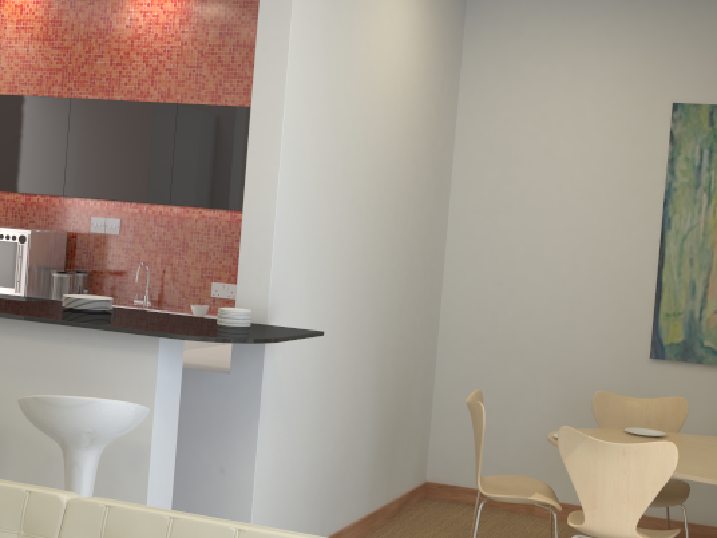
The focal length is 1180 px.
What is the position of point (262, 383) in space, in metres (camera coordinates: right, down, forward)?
(-0.41, 0.49, 5.10)

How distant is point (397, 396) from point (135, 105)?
2.66 m

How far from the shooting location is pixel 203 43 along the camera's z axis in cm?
800

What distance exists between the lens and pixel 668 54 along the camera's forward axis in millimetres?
6876

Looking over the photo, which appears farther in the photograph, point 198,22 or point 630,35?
point 198,22

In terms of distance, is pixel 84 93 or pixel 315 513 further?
pixel 84 93

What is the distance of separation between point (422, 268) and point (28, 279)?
276 cm

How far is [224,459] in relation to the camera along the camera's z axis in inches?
203

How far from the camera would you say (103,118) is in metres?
7.87

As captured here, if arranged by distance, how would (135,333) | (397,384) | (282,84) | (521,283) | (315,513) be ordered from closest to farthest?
(135,333) → (282,84) → (315,513) → (397,384) → (521,283)

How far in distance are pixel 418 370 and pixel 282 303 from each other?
6.70 ft

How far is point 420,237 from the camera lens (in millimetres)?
6902

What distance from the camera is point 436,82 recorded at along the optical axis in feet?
22.7

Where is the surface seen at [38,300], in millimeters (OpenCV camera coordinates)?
(-1435, 141, 5376)

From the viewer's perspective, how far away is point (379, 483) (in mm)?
6614

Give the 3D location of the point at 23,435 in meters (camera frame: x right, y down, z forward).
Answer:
(-1.33, 0.66, 4.78)

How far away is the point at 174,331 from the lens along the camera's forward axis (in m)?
4.51

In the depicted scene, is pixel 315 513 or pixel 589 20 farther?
pixel 589 20

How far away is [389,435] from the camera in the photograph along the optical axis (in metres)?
6.71

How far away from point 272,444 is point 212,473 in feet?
0.94

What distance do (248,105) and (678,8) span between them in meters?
2.83

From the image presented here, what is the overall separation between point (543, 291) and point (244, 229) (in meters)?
2.62

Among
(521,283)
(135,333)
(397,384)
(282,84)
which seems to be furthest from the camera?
(521,283)
